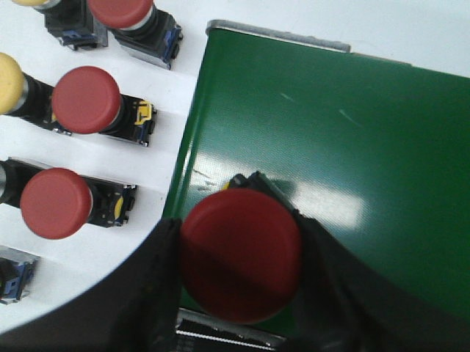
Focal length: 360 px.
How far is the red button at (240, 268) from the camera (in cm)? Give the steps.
True size ≈ 3.8 cm
Endpoints: (240, 189), (240, 323)
Size in pixels = 323 - 189 = 134 px
Distance = focal length * true size / size in pixels = 360 * 3.8 / 134 = 10.2 cm
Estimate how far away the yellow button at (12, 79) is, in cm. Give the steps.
True size ≈ 2.9 cm
Endpoints: (12, 58), (12, 108)
Size in pixels = 108 - 58 = 50 px
Distance = focal length * true size / size in pixels = 360 * 2.9 / 50 = 20.9 cm
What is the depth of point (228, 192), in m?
0.109
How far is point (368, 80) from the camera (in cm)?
19.1
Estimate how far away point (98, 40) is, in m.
0.265
